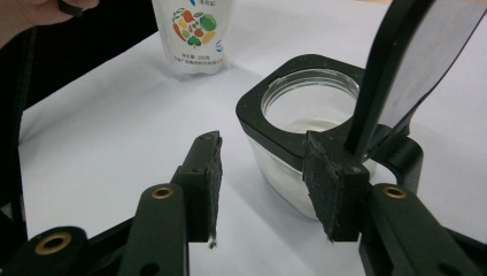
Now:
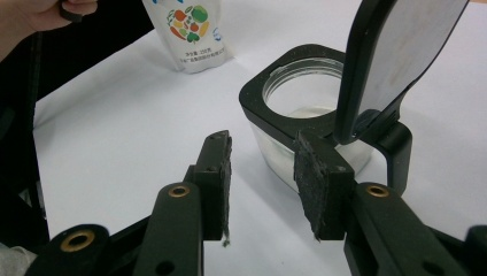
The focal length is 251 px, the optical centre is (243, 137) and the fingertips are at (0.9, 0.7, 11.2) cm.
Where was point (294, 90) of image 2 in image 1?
[293, 101]
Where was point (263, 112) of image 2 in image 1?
[261, 125]
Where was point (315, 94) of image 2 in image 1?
[314, 106]
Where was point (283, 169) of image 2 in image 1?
[282, 186]
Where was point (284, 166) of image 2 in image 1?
[284, 182]
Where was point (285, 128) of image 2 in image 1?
[284, 143]
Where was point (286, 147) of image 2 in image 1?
[286, 164]
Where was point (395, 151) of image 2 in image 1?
[405, 170]
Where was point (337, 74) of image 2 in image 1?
[338, 85]
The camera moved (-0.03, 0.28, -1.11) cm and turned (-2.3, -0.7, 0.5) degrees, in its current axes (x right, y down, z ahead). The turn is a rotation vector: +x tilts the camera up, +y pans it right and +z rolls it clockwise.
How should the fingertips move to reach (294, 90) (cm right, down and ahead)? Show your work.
Match in image 1: (293, 101)
Lens distortion: small
With the camera's turn undone = (293, 101) rotated by (2.3, 0.7, -0.5) degrees = (296, 90)
Shift in x = 296 − 294 = 2 px, too small to triangulate
Estimated depth ≈ 18.7 cm
Right of the camera = (x − centre x) × depth ÷ focal length = (294 − 243) × 18.7 ÷ 251 = 3.8 cm
Down from the camera = (y − centre y) × depth ÷ focal length = (90 − 137) × 18.7 ÷ 251 = -3.5 cm
Offset = (right, down, depth) − fingertips = (3.8, -3.5, 18.7) − (0.9, 0.7, 11.2) = (2.9, -4.2, 7.5) cm
Between the fingers? no
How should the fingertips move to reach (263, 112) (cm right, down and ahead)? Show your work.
Match in image 1: (261, 125)
Lens distortion: small
With the camera's turn undone = (261, 125) rotated by (2.3, 0.7, -0.5) degrees = (264, 115)
Shift in y = 115 − 112 = 3 px, too small to triangulate
Estimated depth ≈ 15.0 cm
Right of the camera = (x − centre x) × depth ÷ focal length = (263 − 243) × 15.0 ÷ 251 = 1.2 cm
Down from the camera = (y − centre y) × depth ÷ focal length = (112 − 137) × 15.0 ÷ 251 = -1.5 cm
Offset = (right, down, depth) − fingertips = (1.2, -1.5, 15.0) − (0.9, 0.7, 11.2) = (0.3, -2.2, 3.8) cm
Between the fingers? no
